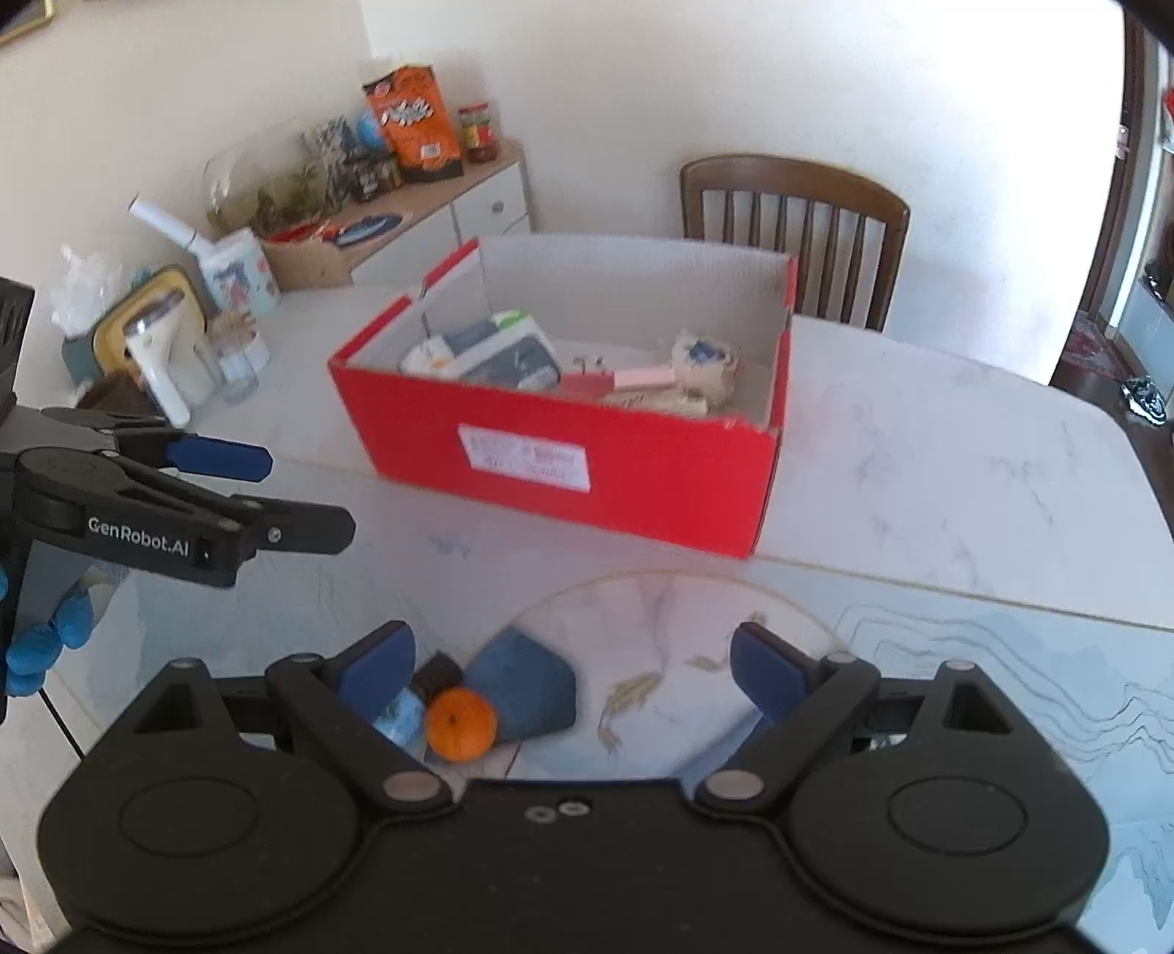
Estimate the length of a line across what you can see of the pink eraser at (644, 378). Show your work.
Actual size ~ 4.0 cm
Endpoints: (614, 381), (675, 375)
Apparent size = sqrt((675 - 614)**2 + (381 - 375)**2) = 61 px
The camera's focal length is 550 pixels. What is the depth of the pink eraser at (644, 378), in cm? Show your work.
Distance = focal length * actual size / apparent size = 550 * 4.0 / 61 = 36.1 cm
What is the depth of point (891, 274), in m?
0.843
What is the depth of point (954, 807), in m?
0.044
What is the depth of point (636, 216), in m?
1.090
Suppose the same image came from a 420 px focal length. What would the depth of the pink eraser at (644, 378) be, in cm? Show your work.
Distance = focal length * actual size / apparent size = 420 * 4.0 / 61 = 27.5 cm
